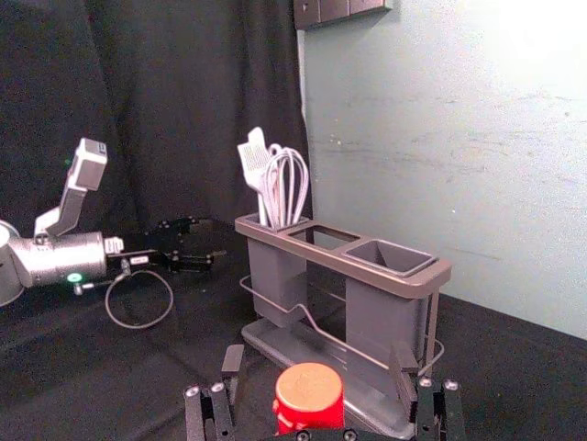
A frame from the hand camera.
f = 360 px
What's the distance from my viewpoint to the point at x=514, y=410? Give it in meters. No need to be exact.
0.34
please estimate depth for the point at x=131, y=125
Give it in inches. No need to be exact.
32
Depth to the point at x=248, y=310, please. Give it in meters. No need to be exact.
0.52
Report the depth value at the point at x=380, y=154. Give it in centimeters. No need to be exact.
89
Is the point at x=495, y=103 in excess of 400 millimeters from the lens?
yes
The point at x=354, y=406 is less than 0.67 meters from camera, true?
yes
